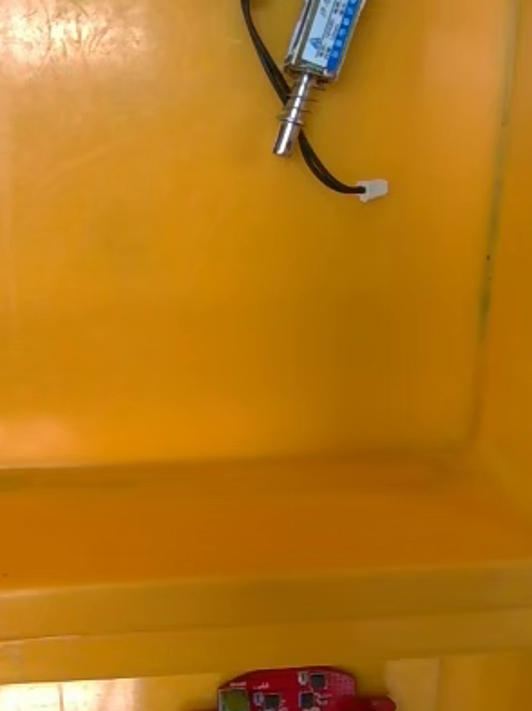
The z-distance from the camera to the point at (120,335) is 8.9 in.
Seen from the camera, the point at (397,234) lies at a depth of 9.1 in.
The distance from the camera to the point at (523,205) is 8.7 in.
